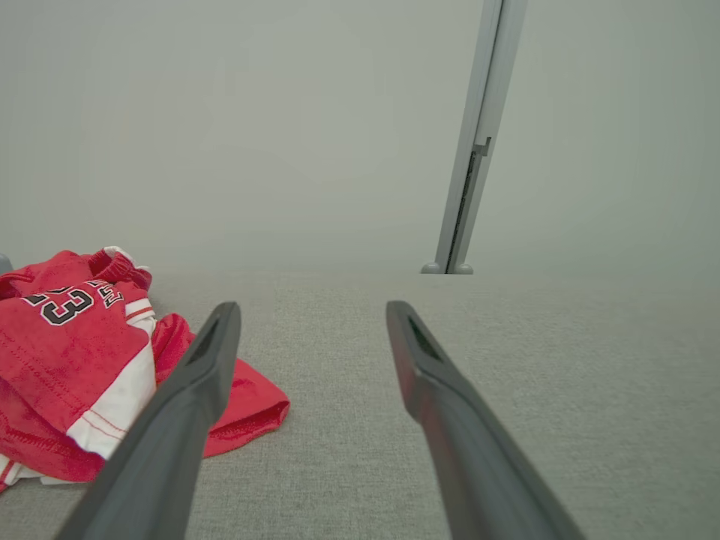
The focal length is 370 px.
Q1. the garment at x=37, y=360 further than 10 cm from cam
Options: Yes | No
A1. Yes

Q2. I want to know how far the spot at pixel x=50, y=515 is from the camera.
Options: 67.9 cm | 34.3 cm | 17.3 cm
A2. 17.3 cm

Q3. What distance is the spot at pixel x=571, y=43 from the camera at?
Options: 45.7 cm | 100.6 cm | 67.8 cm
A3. 67.8 cm

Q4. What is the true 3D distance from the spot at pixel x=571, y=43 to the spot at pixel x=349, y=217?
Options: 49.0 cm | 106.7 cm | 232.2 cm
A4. 49.0 cm

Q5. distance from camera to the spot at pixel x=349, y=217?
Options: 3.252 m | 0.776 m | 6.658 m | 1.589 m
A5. 0.776 m

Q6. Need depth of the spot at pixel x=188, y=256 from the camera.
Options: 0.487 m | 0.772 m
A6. 0.772 m

